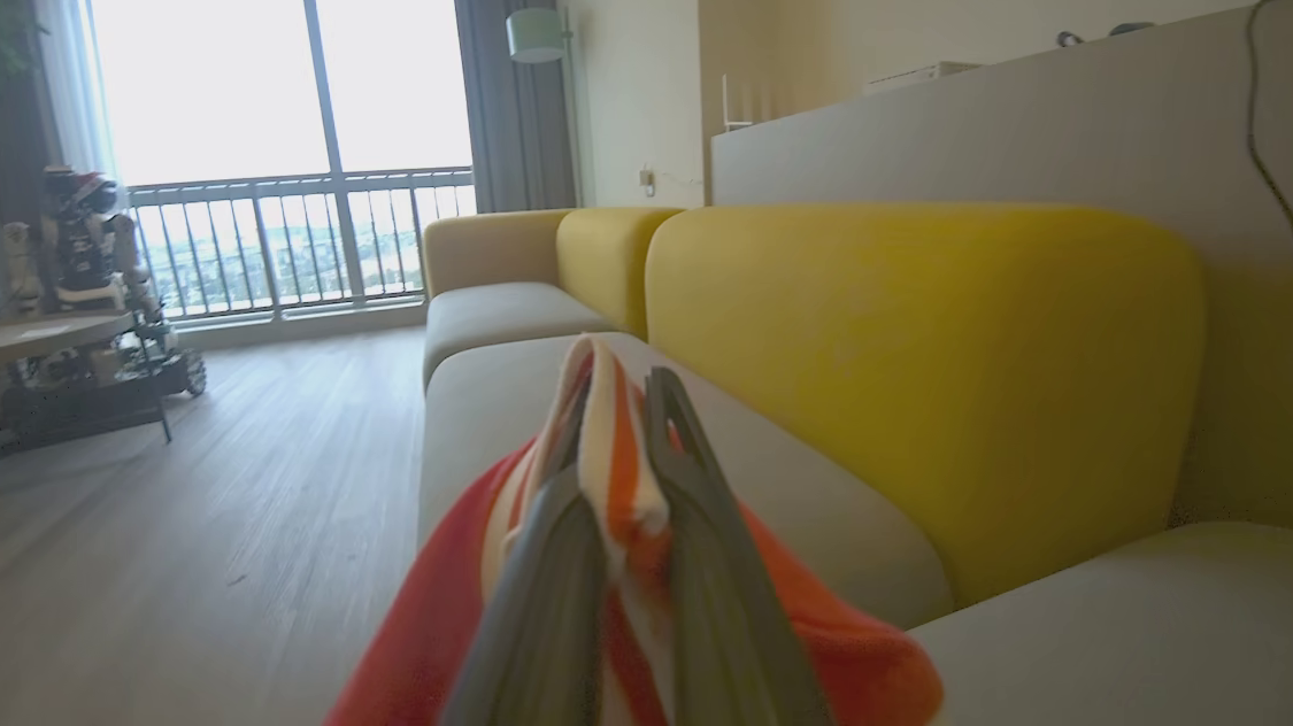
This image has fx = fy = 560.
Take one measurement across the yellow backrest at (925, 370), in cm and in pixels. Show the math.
Physical size ≈ 42.3 cm
Endpoints: (925, 205), (925, 532)
Size in the image = 532 − 205 = 327 px
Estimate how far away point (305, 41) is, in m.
3.339
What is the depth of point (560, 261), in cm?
268.9
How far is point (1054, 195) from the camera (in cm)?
79.7
